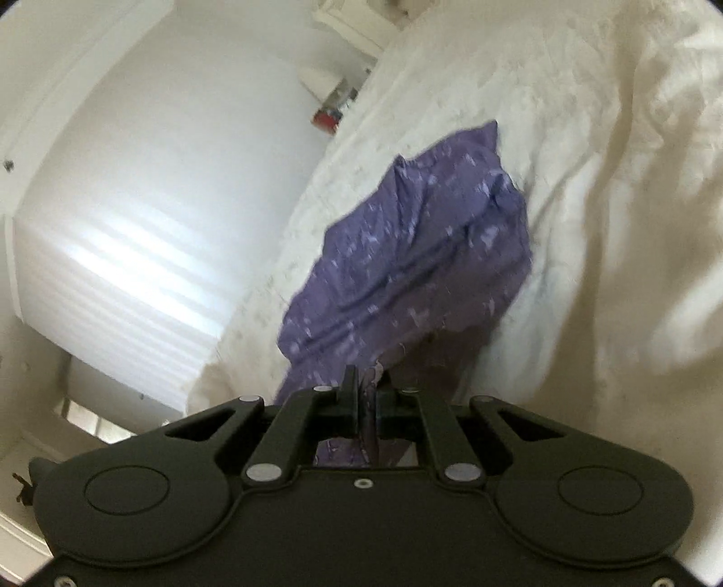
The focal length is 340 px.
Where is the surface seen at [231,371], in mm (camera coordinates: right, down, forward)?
(-353, 180, 826)

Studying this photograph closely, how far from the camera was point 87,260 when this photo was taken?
4.523 ft

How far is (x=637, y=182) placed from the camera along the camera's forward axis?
0.16 metres

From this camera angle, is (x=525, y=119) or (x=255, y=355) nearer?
(x=525, y=119)

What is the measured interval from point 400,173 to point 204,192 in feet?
5.04

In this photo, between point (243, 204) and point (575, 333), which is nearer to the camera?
point (575, 333)

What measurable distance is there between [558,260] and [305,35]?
2.09 meters

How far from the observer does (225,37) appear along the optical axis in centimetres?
147.0

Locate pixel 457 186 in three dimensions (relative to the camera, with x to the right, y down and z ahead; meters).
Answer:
(0.103, -0.131, 0.355)

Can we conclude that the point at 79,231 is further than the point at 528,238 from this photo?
Yes

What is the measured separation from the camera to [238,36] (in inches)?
59.35

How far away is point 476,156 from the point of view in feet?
1.14

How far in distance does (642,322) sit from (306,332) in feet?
1.47

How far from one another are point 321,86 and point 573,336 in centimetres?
208.3

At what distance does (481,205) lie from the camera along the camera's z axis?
30.8 centimetres

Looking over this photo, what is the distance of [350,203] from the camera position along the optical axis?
2.264 ft

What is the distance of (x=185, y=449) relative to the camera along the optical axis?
60 millimetres

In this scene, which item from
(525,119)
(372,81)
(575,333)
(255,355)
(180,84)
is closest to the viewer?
(575,333)

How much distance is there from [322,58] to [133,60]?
1201mm

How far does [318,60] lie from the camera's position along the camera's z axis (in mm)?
1700

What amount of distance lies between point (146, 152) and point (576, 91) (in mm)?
1931

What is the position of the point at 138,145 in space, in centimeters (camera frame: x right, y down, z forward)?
(-124.6, -86.3, 138.6)

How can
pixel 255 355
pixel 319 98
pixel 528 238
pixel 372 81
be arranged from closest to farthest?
1. pixel 528 238
2. pixel 255 355
3. pixel 372 81
4. pixel 319 98
